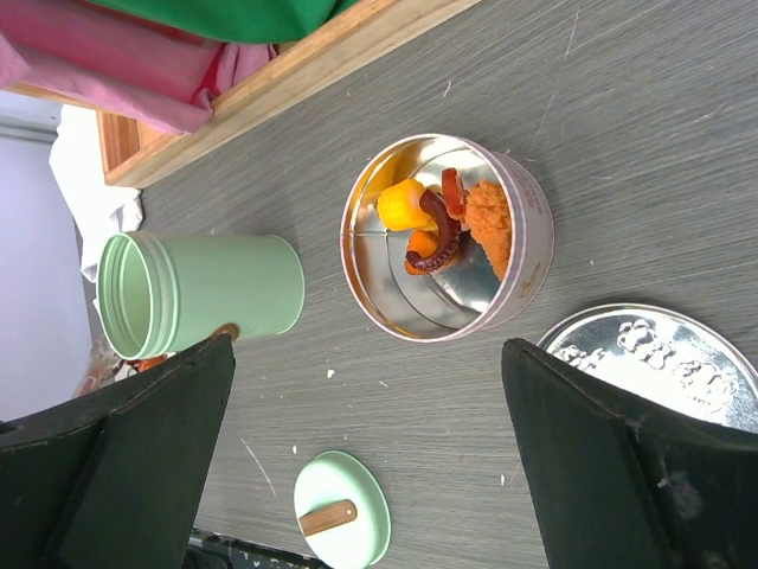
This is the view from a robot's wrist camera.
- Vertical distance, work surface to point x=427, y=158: 3.7 centimeters
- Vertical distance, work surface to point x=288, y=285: 2.0 centimeters
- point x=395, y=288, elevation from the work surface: 1.8 centimeters
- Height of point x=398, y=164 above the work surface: 4.5 centimeters
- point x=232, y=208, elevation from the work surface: 0.0 centimeters
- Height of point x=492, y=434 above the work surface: 0.0 centimeters
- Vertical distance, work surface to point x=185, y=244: 11.4 centimeters
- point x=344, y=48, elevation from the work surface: 3.3 centimeters
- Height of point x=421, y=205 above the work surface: 3.0 centimeters
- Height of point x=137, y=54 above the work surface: 12.6 centimeters
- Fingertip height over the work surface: 20.7 centimeters
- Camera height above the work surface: 32.1 centimeters
